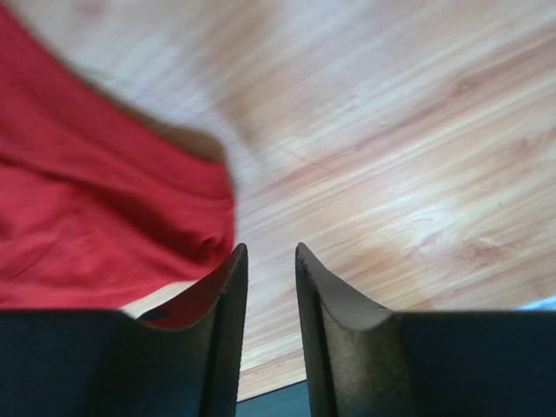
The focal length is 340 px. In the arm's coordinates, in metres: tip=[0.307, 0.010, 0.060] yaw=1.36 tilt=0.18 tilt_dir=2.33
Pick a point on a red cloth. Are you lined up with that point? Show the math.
Red cloth: at (113, 216)
Spot straight below the gripper: (263, 186)
Gap right in the picture: about -0.077 m
Gap up in the picture: about -0.001 m
Picture right, in the arm's axes = (cos(yaw), sin(yaw)) = (cos(1.36), sin(1.36)) = (0.209, 0.978)
Picture up, in the arm's axes = (-sin(yaw), cos(yaw)) = (-0.978, 0.209)
Move = gap right * picture right + gap up * picture up = -0.077 * (0.209, 0.978) + (-0.001) * (-0.978, 0.209) = (-0.015, -0.076) m
Goal = tip + move = (0.307, 0.010) + (-0.015, -0.076) = (0.292, -0.066) m
Distance to move = sqrt((-0.015)^2 + (-0.076)^2) = 0.077 m
Lined up (within 0.02 m)? 0.077 >= 0.02, so no
